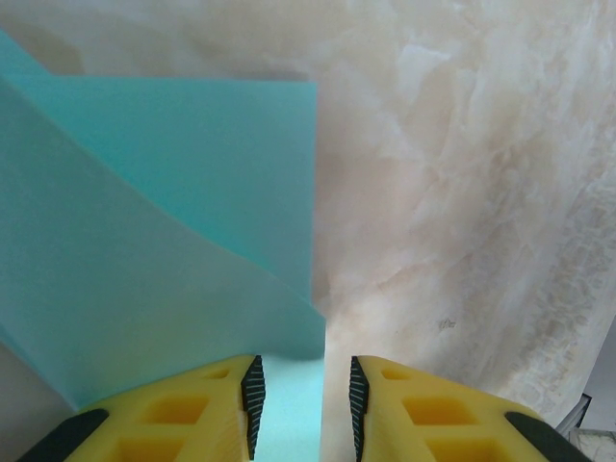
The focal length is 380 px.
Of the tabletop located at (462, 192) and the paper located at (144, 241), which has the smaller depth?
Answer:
The paper
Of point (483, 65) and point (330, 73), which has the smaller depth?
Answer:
Point (330, 73)
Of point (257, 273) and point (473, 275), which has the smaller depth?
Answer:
Point (257, 273)
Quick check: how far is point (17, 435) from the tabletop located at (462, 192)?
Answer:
0.134 m
